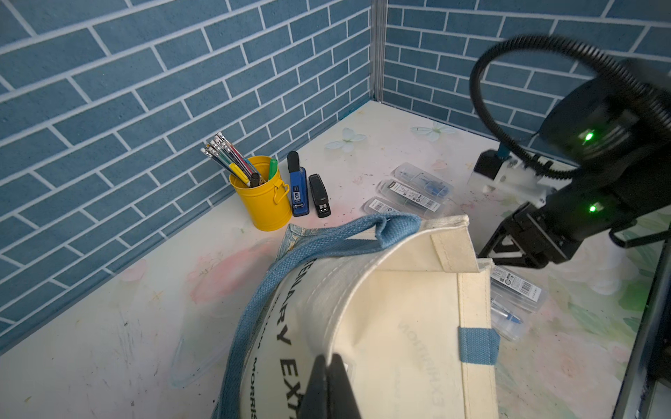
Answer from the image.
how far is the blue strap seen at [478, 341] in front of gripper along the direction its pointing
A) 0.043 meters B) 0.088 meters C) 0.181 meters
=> B
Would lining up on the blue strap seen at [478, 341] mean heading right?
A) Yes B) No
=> A
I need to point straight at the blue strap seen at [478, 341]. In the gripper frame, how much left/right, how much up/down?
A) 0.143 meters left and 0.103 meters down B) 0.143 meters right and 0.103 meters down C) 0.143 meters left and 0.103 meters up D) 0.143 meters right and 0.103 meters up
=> B
